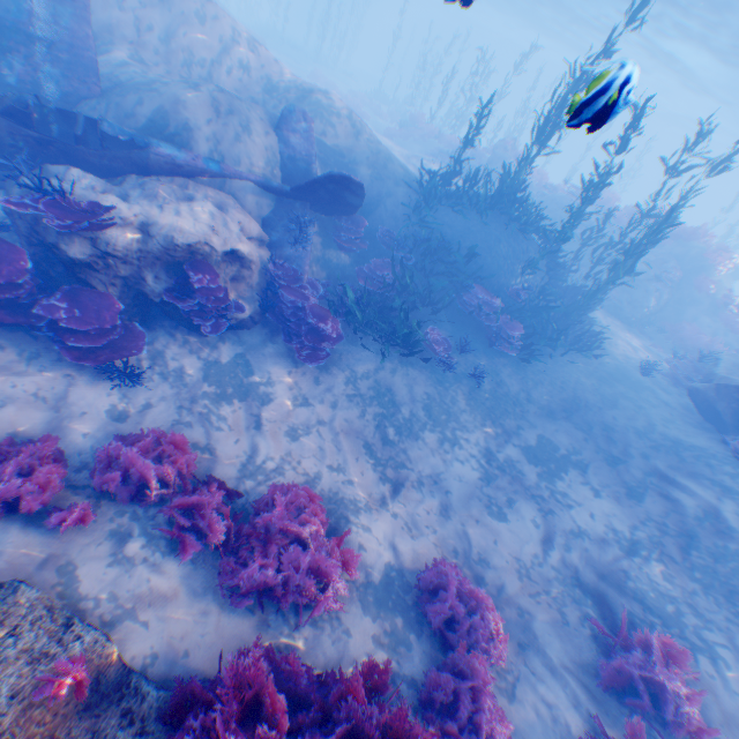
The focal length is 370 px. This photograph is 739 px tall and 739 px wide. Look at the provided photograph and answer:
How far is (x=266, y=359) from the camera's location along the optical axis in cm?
862

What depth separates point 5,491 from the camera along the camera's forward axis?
14.3ft

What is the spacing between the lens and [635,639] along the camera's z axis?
573 cm

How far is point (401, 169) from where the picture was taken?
1284cm

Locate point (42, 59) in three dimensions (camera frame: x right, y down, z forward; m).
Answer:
(-7.55, -7.15, 8.52)

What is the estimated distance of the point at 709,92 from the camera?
32.0 metres

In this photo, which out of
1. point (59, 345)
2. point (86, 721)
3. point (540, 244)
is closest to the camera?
point (86, 721)

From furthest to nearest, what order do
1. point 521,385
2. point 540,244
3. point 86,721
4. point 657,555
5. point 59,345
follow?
point 540,244 → point 521,385 → point 657,555 → point 59,345 → point 86,721

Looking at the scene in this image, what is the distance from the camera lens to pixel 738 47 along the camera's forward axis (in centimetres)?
2205

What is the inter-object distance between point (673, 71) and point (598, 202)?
22.5m

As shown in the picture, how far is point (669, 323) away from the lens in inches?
690

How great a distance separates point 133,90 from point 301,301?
22.0ft

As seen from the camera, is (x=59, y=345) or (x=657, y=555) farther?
(x=657, y=555)

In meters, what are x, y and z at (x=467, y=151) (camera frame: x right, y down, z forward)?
(5.56, -12.41, 21.06)

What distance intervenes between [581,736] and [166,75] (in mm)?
16953

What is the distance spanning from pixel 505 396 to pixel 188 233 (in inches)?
334

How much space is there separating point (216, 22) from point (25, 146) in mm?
8030

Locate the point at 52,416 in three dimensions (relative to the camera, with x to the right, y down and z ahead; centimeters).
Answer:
(-512, 76, 597)

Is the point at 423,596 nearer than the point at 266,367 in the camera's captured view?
Yes

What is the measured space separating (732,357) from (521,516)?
467 inches

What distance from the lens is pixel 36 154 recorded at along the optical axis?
757cm

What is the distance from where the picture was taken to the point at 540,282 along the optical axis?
42.7 ft

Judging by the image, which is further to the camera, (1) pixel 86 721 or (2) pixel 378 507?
(2) pixel 378 507
